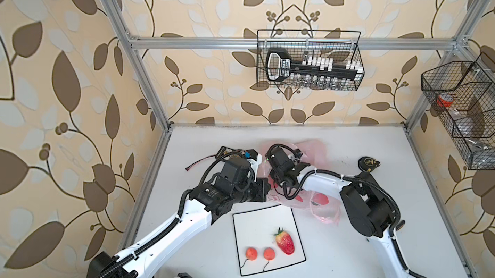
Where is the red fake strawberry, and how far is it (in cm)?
(285, 243), 82.8 cm
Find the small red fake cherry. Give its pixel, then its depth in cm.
(269, 253), 81.5 cm
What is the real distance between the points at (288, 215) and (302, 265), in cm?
17.5
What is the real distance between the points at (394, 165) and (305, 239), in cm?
50.9
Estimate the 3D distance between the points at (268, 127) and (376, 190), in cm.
72.0
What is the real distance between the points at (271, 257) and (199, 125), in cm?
72.3
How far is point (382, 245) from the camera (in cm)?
59.9
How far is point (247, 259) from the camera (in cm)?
82.3
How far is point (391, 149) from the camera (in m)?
1.143
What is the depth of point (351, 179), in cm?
61.7
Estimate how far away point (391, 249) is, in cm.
60.7
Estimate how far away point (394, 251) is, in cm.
60.9
